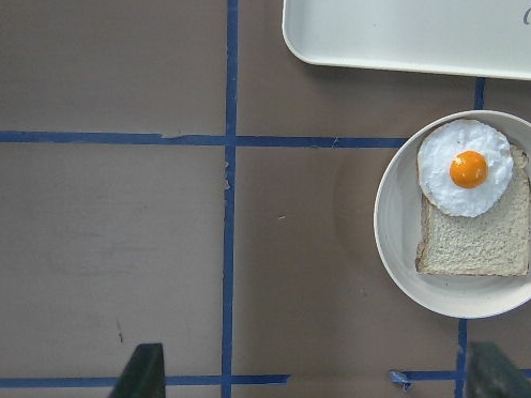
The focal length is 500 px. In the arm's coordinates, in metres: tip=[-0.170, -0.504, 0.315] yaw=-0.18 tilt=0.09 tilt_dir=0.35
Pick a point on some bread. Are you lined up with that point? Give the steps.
Bread: at (487, 244)
Where the gripper would land: (261, 216)
Gap right in the picture ≈ 0.215 m
Gap up in the picture ≈ -0.033 m
Picture right, in the arm's axes = (cos(yaw), sin(yaw)) = (cos(-0.18), sin(-0.18)) = (0.984, -0.179)
Picture up, in the arm's axes = (-sin(yaw), cos(yaw)) = (0.179, 0.984)
Move = gap right × picture right + gap up × picture up = 0.215 × (0.984, -0.179) + (-0.033) × (0.179, 0.984) = (0.206, -0.071) m
Target = tip + move = (-0.170, -0.504) + (0.206, -0.071) = (0.036, -0.575) m
Length of the move = √(0.206² + (-0.071)²) = 0.218 m
Lined up (within 0.02 m)? 0.218 ≥ 0.02, so no
